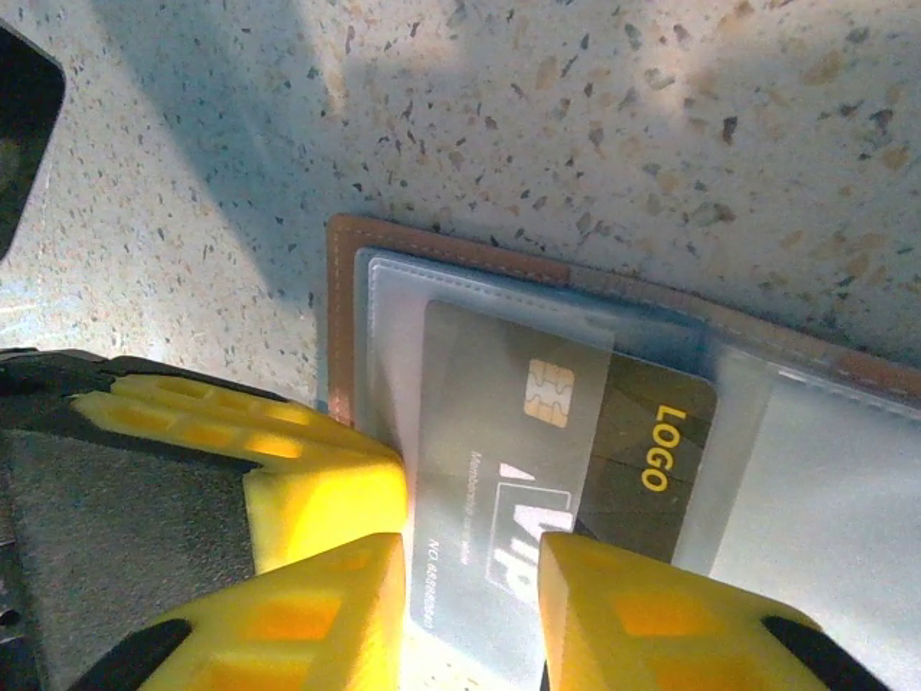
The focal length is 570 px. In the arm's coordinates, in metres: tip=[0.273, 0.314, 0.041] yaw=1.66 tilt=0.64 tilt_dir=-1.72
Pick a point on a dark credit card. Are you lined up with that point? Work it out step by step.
Dark credit card: at (533, 411)
Where the gripper would land if lowered vertically: (523, 512)
Error right in the image ≈ 0.002 m
Error up in the image ≈ 0.021 m
Image right, in the arm's axes = (cos(yaw), sin(yaw)) = (cos(1.66), sin(1.66)) = (-0.089, 0.996)
Image up, in the arm's axes = (-sin(yaw), cos(yaw)) = (-0.996, -0.089)
Move = error right × image right + error up × image up = 0.002 × (-0.089, 0.996) + 0.021 × (-0.996, -0.089) = (-0.021, 0.000) m
Goal = tip + move = (0.273, 0.314) + (-0.021, 0.000) = (0.252, 0.314) m
Length of the move = √((-0.021)² + 0.000²) = 0.021 m
Lined up (within 0.02 m)? 0.021 ≥ 0.02, so no
